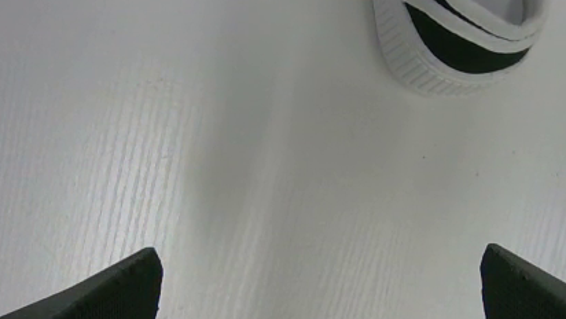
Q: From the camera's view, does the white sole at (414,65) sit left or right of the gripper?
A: Right
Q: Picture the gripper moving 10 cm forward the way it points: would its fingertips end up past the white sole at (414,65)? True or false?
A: False
